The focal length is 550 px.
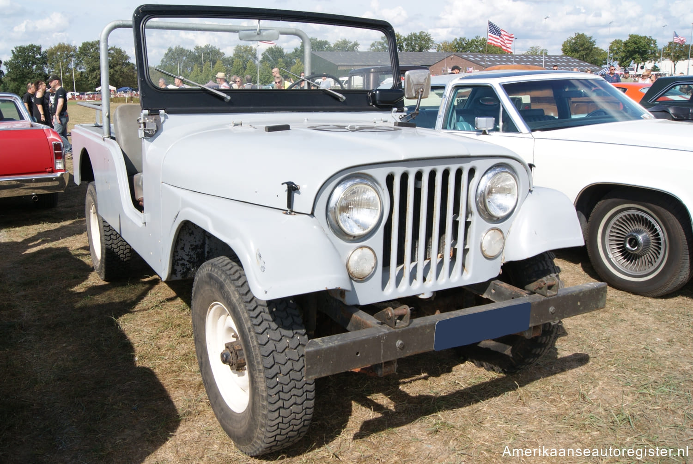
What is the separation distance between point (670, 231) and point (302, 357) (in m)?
3.31

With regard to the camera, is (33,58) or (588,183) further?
(33,58)

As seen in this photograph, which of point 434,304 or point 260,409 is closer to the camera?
point 260,409

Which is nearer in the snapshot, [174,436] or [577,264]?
[174,436]

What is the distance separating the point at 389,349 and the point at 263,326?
0.48 meters

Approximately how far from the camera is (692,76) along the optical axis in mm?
6820

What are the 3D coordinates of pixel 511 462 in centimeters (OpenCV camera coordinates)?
(71, 100, 237)

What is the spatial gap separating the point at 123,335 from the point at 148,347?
277 mm

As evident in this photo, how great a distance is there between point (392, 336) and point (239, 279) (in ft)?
2.11

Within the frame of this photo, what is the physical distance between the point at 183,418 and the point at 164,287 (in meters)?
1.98

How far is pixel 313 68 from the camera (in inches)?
144

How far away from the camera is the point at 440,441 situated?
98.2 inches

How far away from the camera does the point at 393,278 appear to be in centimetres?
228

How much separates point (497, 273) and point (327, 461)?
44.9 inches

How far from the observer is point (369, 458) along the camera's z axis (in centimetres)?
238

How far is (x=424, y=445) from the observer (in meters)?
2.46

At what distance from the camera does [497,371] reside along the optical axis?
3117mm

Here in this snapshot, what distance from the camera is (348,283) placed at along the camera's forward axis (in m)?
2.04

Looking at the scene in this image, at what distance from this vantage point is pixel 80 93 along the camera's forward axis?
57719mm

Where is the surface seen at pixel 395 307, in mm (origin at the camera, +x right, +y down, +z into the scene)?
(217, 337, 2445)

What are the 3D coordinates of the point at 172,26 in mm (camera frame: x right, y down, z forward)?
(-1026, -1211, 3234)

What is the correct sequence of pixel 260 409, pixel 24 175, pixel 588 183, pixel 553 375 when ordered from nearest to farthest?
pixel 260 409
pixel 553 375
pixel 588 183
pixel 24 175

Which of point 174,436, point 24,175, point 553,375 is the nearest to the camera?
point 174,436
